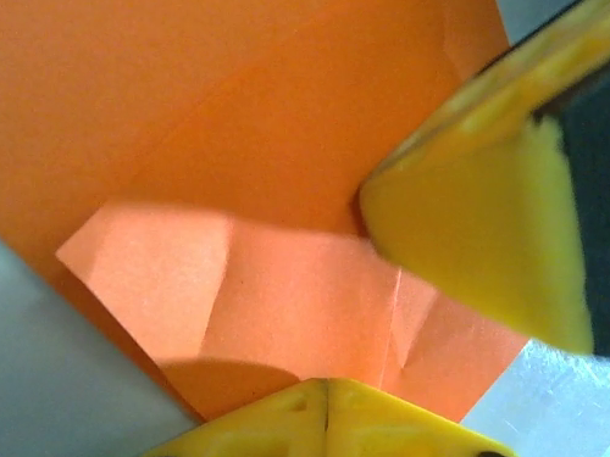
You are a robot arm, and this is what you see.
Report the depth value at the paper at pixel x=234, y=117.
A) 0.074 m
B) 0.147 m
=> A
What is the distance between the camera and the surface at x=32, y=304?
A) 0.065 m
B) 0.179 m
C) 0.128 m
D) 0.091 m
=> A
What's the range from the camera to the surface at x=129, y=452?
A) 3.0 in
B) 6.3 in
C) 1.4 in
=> A
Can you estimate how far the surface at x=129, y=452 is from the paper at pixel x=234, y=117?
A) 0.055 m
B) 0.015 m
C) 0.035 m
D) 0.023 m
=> A
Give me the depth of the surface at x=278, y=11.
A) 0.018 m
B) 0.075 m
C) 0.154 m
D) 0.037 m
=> B
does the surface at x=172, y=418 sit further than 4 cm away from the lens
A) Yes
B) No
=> A
